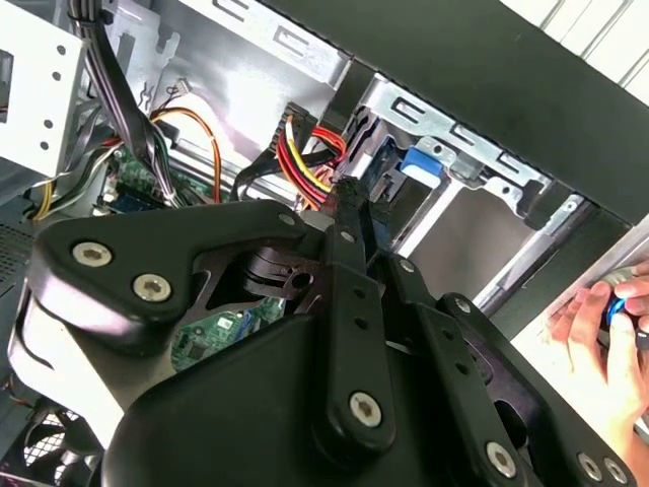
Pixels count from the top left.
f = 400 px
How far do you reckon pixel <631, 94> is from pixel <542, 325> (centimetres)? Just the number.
33.0
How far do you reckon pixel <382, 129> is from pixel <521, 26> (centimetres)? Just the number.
6.7
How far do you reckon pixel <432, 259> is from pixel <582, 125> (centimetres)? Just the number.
16.1
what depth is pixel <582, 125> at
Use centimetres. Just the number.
14.1
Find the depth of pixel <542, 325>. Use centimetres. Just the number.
41.1
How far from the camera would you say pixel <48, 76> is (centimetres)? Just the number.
14.9
